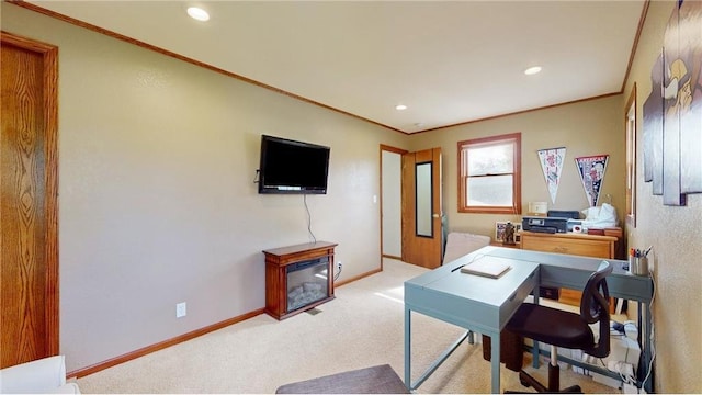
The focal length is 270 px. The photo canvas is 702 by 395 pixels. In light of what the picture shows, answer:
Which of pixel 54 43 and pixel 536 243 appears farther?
pixel 536 243

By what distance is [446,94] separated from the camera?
3342mm

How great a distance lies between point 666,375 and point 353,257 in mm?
3281

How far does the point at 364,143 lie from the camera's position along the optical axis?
4.46 m

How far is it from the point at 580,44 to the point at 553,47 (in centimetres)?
20

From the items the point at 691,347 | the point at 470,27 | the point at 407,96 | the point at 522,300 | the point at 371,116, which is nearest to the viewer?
the point at 691,347

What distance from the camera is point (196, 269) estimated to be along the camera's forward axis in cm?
260

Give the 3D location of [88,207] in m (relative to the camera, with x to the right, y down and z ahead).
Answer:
(-1.95, 0.08, 2.04)

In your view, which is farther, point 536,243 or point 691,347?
point 536,243

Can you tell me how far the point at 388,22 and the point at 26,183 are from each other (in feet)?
9.02

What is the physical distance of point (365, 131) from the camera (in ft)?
14.6

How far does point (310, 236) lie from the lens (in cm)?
365

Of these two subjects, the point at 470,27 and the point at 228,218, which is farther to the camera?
the point at 228,218

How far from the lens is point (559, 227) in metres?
3.38

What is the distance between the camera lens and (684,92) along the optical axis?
103 centimetres

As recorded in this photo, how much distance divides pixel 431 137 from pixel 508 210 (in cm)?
183

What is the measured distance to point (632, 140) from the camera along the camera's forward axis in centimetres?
255

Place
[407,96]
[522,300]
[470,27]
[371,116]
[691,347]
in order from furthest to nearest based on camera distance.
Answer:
1. [371,116]
2. [407,96]
3. [470,27]
4. [522,300]
5. [691,347]

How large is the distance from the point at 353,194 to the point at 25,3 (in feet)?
11.6

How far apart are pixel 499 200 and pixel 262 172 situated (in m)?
3.63

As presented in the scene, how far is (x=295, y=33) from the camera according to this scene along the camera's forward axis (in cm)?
210

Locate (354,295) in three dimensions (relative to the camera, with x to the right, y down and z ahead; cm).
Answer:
(5, 130, 364)

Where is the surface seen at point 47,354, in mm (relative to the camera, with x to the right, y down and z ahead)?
(-2097, 1088, 1900)
